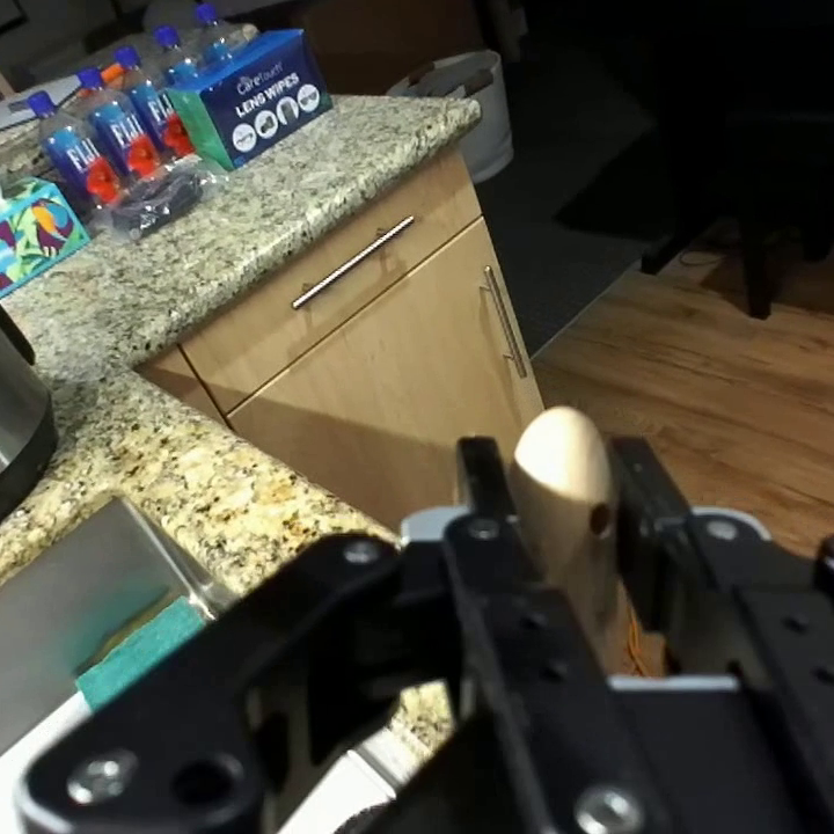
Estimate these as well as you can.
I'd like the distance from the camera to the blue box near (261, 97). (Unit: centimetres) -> Maybe 115.8 centimetres.
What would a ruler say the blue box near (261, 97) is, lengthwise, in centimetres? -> That's around 20.0 centimetres.
